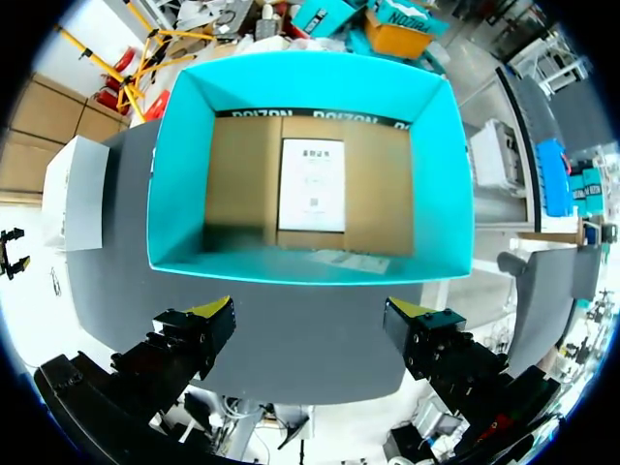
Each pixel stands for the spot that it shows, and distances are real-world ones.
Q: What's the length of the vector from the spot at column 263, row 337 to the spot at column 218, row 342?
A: about 31.8 cm
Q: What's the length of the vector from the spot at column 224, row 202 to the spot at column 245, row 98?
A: about 19.1 cm
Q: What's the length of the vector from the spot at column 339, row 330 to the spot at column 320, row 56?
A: about 44.9 cm
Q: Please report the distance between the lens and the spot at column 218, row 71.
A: about 21.1 cm
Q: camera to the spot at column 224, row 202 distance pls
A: about 34.5 cm
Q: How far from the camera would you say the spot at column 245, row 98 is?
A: about 28.5 cm
